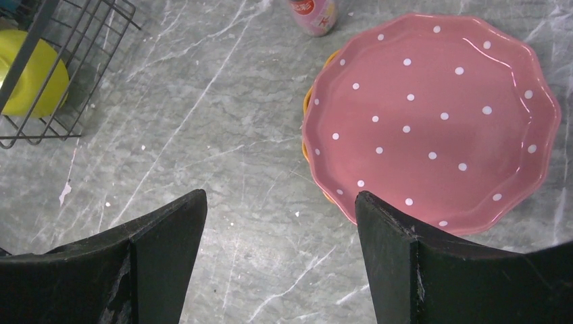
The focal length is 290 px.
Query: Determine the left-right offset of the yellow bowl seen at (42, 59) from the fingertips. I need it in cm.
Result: left: 30.7
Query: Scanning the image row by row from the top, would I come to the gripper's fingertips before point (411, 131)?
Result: no
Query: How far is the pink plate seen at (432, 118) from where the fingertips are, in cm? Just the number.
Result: 17.5
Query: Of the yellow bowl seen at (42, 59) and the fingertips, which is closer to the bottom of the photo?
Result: the fingertips
